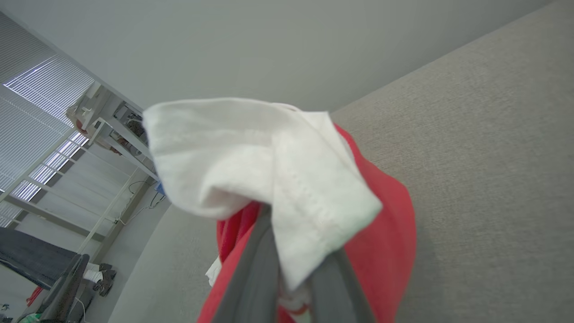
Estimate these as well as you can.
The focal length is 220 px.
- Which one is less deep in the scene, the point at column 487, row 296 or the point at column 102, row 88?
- The nearer one is the point at column 487, row 296.
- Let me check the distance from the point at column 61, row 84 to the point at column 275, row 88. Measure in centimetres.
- 347.9 cm
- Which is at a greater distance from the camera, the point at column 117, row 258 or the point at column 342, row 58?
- The point at column 117, row 258 sits farther back.
